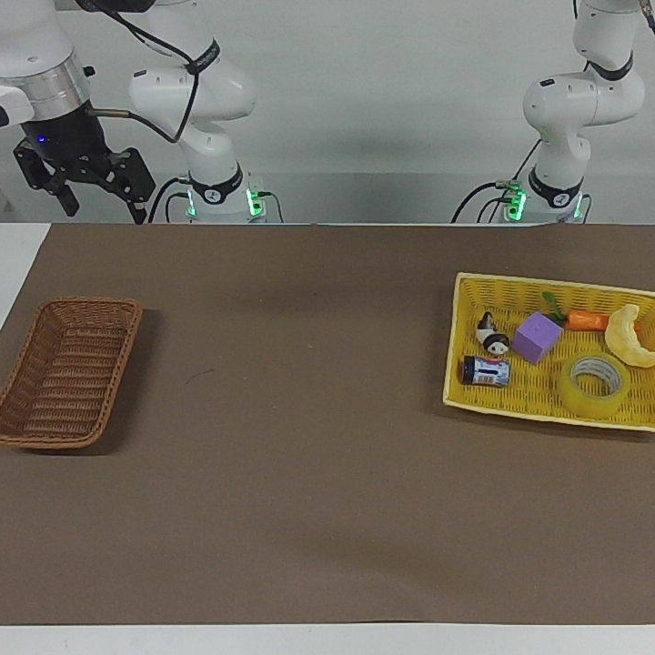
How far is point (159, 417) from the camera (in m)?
0.962
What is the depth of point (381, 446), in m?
0.938
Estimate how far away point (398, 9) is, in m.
1.483
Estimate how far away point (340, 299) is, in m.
1.125
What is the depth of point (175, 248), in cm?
120.3
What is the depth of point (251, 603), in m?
0.794
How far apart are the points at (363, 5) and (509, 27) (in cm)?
40.4
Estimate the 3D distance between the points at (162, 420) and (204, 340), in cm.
17.3
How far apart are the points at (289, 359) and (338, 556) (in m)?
0.366
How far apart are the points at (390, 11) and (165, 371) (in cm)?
112.0
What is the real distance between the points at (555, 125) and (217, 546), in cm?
100.5
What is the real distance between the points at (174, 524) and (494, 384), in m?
0.573
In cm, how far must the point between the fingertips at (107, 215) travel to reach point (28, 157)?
10.5
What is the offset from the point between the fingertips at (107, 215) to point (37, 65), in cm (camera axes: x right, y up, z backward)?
2.9, 9.8, 19.7
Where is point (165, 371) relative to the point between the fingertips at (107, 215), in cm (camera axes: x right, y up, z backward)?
-4.0, -22.4, -30.2
